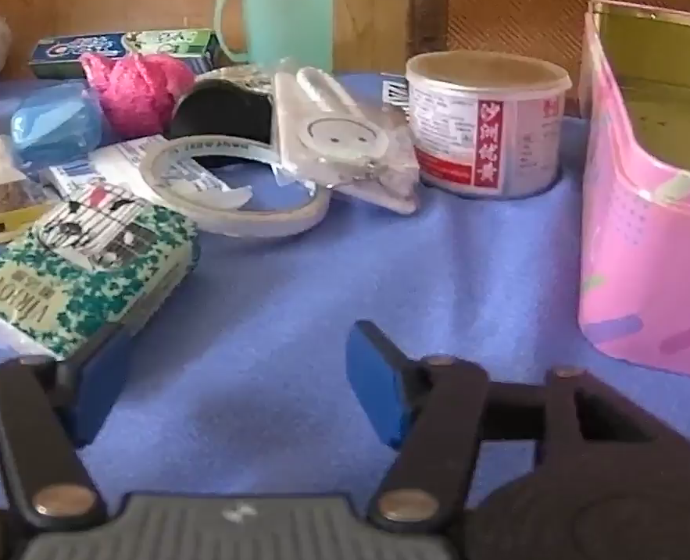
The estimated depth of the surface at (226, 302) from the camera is 21.2 centimetres.
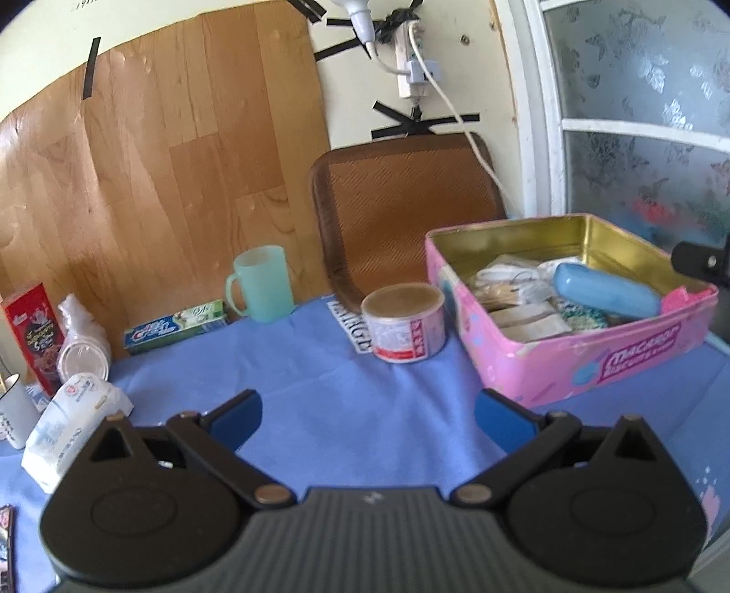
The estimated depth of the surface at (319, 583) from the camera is 3.7 centimetres.
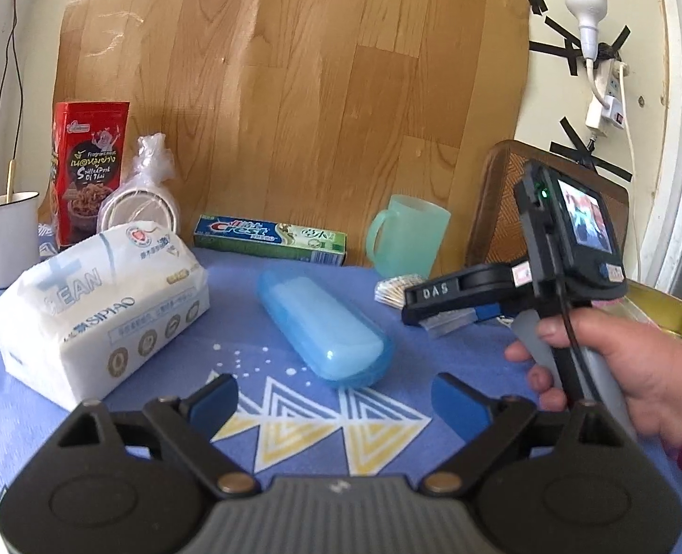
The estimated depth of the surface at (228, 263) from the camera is 39.0 centimetres.
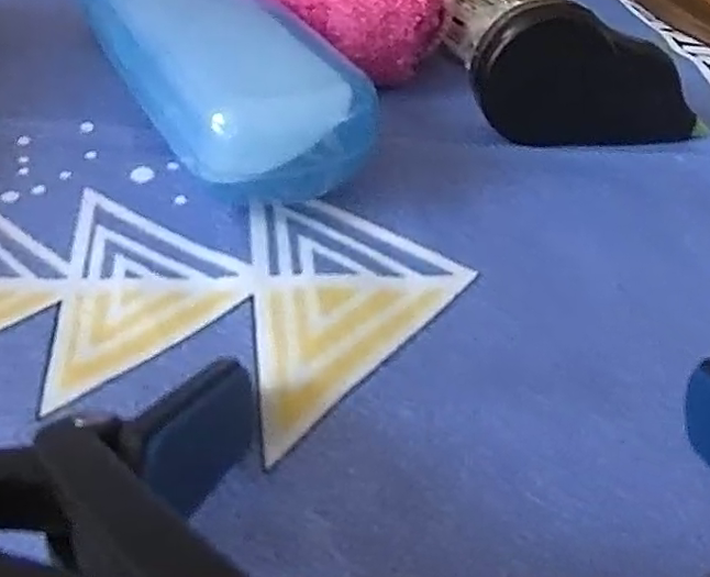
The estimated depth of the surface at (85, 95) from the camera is 24.7 centimetres.
